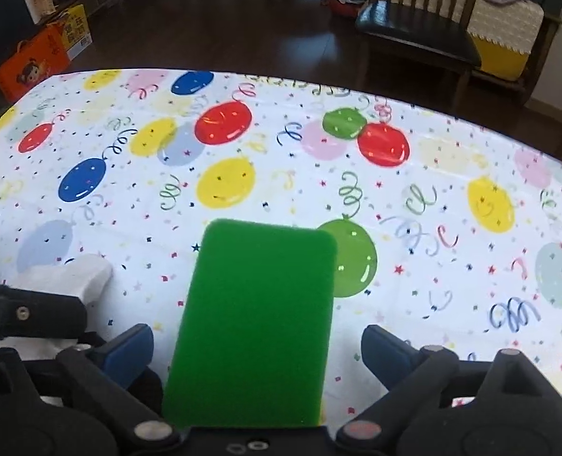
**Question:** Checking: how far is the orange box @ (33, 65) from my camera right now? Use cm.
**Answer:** 148.3 centimetres or so.

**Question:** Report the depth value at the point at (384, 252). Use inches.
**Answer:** The camera is 8.0 inches from the point at (384, 252).

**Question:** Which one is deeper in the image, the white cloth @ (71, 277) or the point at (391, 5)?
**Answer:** My answer is the point at (391, 5).

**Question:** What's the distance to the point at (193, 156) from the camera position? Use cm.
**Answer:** The camera is 24.8 centimetres from the point at (193, 156).

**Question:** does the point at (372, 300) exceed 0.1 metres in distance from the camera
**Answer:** Yep

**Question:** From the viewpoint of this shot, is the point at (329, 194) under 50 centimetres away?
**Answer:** Yep

